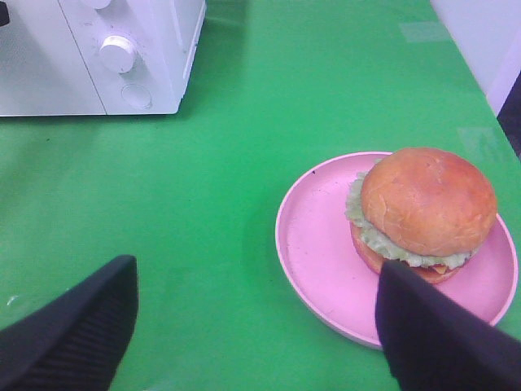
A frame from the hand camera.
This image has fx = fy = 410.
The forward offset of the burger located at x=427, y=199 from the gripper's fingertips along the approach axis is 16.8cm.
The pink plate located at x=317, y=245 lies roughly 27.2cm from the fingertips.
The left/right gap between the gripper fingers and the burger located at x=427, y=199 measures 12.4cm to the right.
